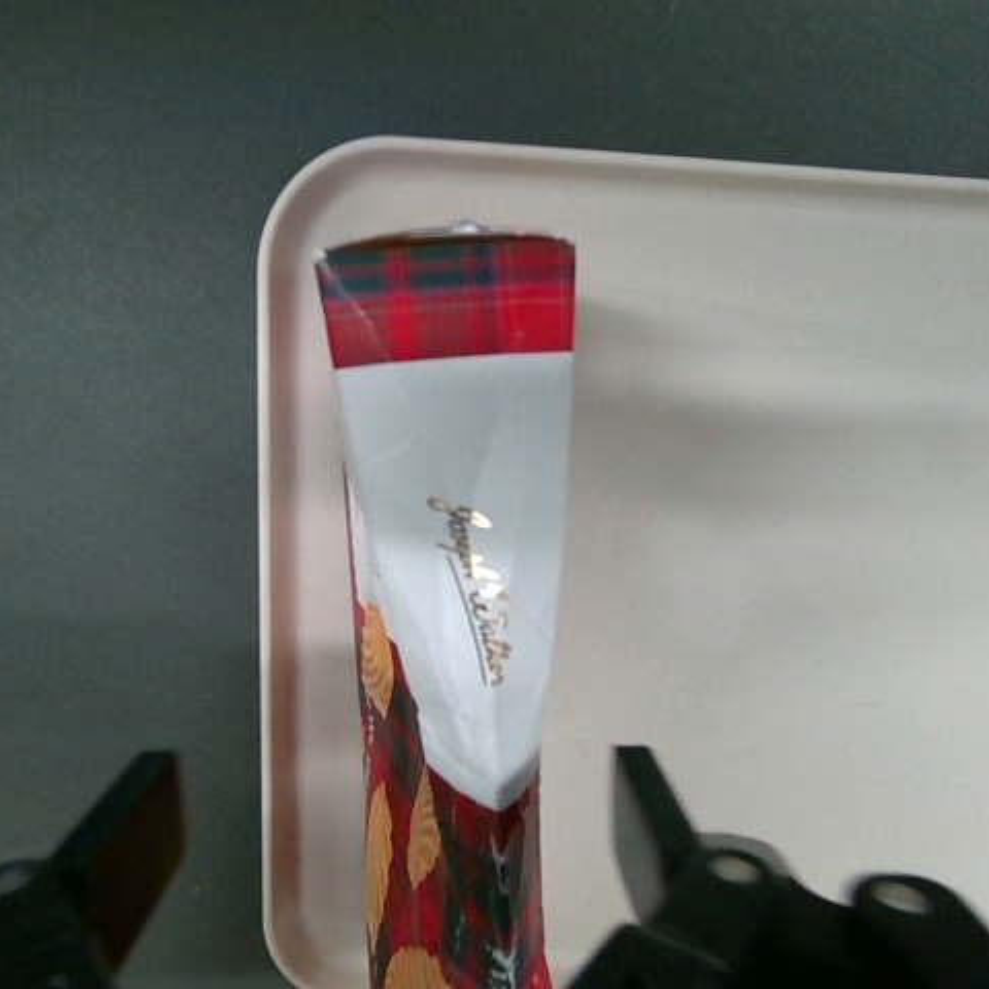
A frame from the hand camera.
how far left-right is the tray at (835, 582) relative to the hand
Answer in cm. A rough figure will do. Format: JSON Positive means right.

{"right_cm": 13}

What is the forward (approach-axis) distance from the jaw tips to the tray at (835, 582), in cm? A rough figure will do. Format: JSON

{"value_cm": 9}

